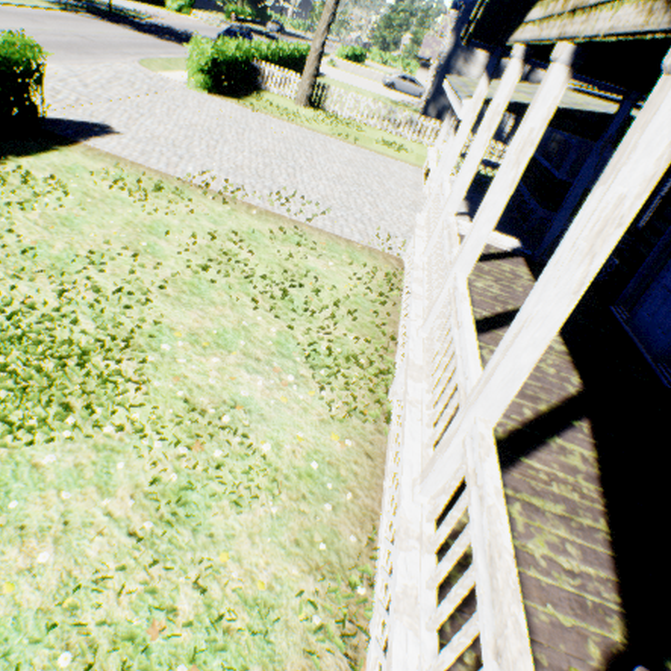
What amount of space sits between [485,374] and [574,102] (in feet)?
36.5

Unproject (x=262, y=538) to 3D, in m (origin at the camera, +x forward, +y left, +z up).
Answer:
(4.57, 0.68, -1.82)

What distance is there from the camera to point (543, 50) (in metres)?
6.10

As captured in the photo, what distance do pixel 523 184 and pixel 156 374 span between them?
1608 cm

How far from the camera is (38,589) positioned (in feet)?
11.9

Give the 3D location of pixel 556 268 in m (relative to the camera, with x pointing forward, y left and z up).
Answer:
(2.92, -1.29, 0.40)

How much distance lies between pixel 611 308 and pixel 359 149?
12.6 meters

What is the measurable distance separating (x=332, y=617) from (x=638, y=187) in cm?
386

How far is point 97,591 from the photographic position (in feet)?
12.4

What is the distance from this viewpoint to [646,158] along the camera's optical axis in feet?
8.24

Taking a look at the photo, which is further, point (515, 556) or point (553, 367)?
point (553, 367)

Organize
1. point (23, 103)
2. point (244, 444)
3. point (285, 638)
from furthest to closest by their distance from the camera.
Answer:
point (23, 103)
point (244, 444)
point (285, 638)

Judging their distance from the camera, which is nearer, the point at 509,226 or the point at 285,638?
the point at 285,638

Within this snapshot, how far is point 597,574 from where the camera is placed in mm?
4213

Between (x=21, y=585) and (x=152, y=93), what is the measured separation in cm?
1729

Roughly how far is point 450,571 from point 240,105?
19812 millimetres

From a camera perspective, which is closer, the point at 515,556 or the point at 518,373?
the point at 518,373

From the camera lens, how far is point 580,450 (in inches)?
217

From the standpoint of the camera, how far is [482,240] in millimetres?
5381

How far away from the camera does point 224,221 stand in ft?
31.8

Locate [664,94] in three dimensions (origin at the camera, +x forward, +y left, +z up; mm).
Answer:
(2379, -1599, 1184)

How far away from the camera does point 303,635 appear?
4058 mm

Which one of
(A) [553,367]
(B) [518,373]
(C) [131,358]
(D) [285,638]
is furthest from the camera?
(A) [553,367]
